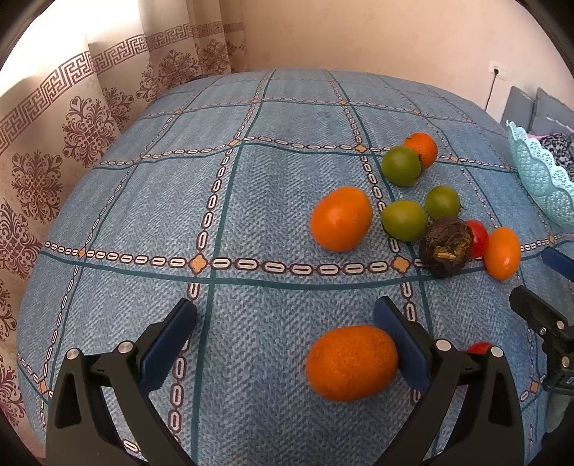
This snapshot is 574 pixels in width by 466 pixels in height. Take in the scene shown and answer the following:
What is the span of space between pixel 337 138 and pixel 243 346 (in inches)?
8.15

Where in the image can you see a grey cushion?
[531,110]

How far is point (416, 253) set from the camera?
0.423 ft

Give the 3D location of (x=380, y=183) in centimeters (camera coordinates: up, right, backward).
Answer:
(4.5, 8.0, -16.8)

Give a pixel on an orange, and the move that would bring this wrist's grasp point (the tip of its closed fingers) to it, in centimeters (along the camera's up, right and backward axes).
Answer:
[352, 362], offset (-1.0, 2.5, 6.3)

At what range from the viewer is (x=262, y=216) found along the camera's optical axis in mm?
148

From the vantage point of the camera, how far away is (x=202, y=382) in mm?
88

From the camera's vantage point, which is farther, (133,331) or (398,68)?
(398,68)

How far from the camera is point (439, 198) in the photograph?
5.19 inches

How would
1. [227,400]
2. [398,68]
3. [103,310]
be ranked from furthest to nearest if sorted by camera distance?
[398,68]
[103,310]
[227,400]

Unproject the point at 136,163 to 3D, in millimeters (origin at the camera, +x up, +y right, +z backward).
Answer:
(85, -171, -204)

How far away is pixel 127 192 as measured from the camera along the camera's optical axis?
17.5 cm

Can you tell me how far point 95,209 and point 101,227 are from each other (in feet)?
0.12

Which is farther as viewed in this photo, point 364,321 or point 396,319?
point 364,321

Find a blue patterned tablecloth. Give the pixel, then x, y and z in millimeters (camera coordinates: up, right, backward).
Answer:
(251, 200), at (26, -24, -157)

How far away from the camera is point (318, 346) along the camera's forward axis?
0.08 metres

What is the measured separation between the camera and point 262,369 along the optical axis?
0.309 ft

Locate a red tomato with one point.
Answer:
(479, 238)

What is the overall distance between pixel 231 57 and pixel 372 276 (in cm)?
118.1

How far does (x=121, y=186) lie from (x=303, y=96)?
273mm

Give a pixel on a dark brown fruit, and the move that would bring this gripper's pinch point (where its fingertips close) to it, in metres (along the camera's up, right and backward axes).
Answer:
(446, 245), offset (0.030, 0.094, 0.027)

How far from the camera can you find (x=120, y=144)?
9.42 inches
